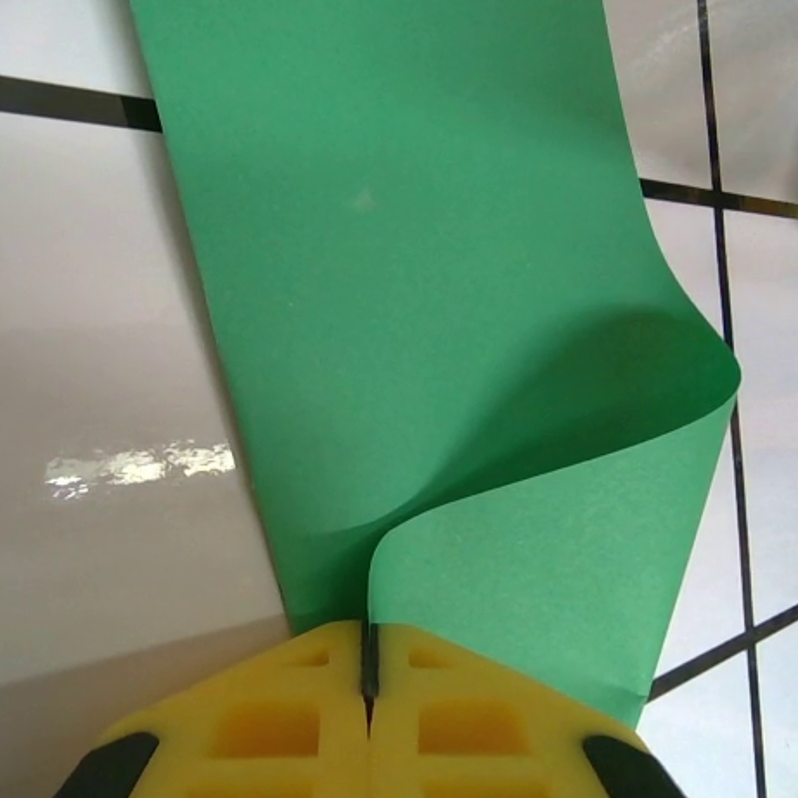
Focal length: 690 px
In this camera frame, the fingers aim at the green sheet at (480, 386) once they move up.
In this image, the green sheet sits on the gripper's right.
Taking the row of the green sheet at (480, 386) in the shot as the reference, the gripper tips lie below it.
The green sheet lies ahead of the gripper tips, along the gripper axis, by 30 millimeters.
